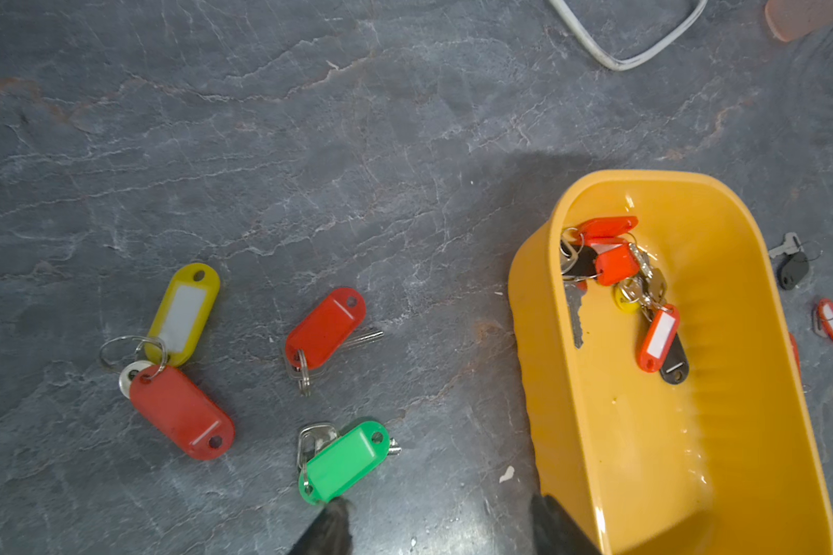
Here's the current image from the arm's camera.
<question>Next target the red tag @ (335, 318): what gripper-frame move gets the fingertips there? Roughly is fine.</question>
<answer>Left 6cm, up 0cm and forward 11cm.</answer>
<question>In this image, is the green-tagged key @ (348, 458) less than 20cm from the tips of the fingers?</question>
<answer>Yes.</answer>
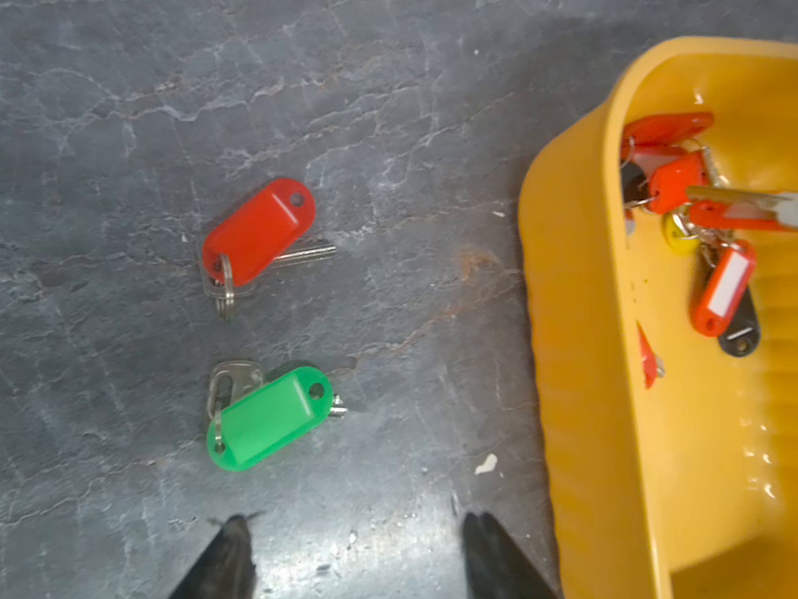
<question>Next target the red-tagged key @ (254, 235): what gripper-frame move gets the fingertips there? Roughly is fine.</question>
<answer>Left 4cm, up 3cm and forward 10cm.</answer>
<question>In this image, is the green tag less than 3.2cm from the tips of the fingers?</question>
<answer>No.</answer>
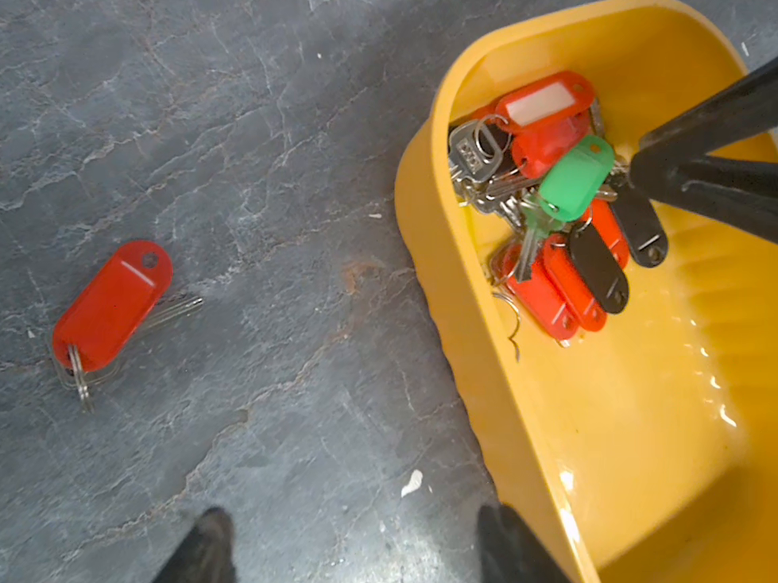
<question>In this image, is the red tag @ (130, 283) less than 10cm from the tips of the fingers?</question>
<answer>No.</answer>
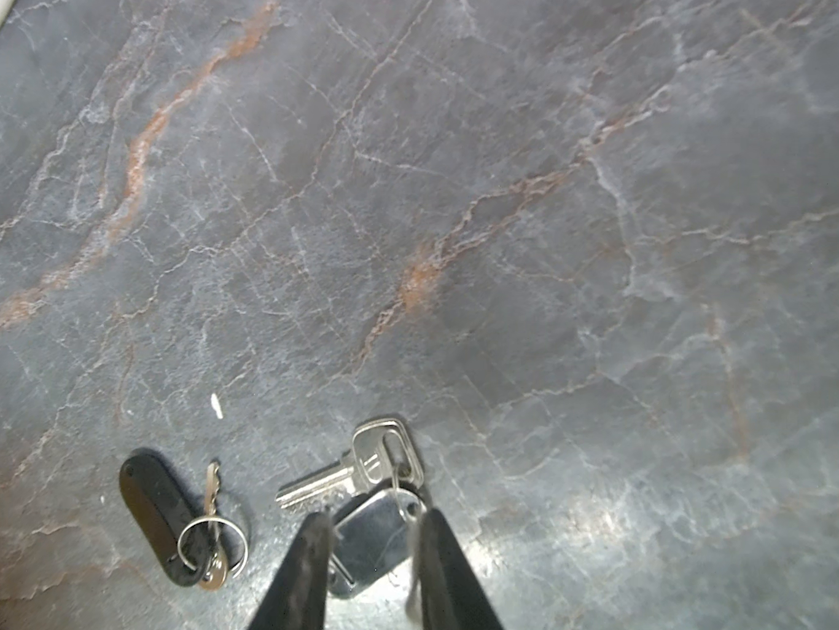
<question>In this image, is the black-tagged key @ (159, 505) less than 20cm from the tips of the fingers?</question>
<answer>Yes.</answer>
